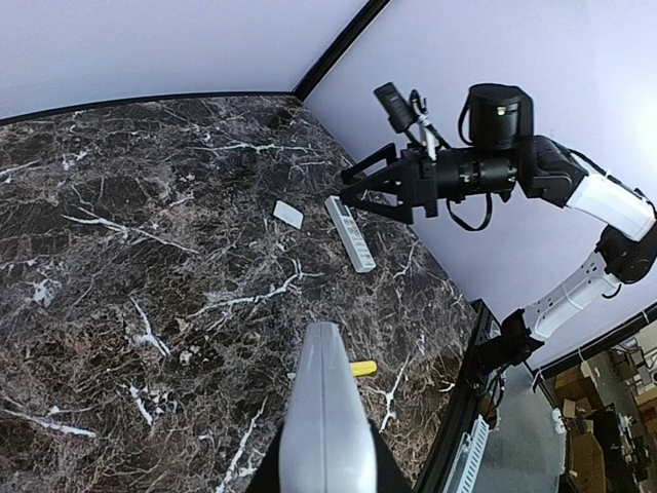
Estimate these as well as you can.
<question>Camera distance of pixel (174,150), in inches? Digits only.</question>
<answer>18.7</answer>
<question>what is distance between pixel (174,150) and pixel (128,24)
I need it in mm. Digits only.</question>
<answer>203</answer>
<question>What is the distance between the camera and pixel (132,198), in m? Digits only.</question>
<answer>0.387</answer>
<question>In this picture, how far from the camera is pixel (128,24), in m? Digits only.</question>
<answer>0.370</answer>
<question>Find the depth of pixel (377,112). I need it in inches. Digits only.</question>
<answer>32.7</answer>
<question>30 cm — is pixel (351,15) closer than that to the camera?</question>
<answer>no</answer>
